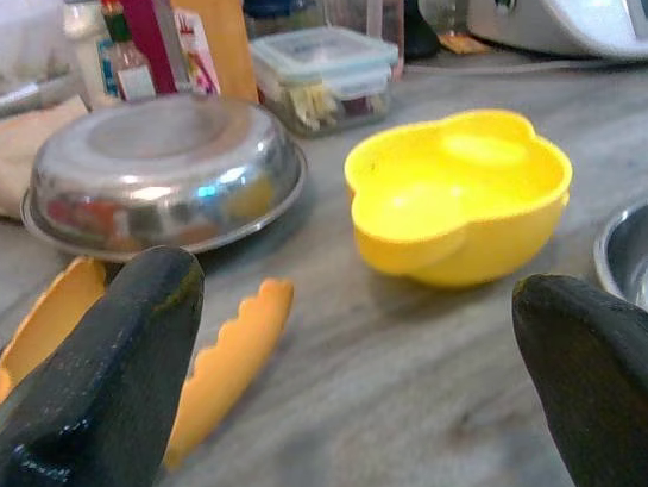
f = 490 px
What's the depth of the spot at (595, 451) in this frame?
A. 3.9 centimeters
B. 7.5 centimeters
B
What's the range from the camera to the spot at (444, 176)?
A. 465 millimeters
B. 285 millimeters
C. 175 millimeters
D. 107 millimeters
B
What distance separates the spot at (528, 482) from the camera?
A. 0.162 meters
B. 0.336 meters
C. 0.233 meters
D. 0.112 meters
A
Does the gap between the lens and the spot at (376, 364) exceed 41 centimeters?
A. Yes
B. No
B
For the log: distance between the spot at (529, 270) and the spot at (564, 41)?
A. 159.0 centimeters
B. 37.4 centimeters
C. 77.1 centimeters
B
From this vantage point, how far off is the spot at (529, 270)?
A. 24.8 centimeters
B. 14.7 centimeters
A
